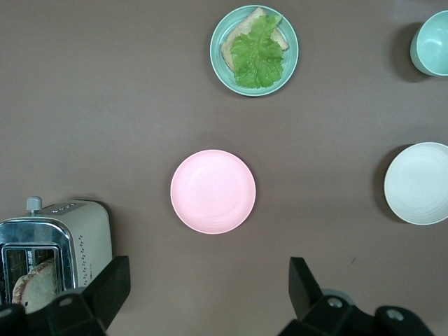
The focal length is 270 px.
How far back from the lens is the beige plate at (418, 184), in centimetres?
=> 63.9 cm
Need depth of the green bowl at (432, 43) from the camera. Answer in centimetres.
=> 61.1 cm
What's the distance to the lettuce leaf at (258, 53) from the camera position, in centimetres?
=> 59.7 cm
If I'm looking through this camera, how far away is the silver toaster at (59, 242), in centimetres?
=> 48.7 cm
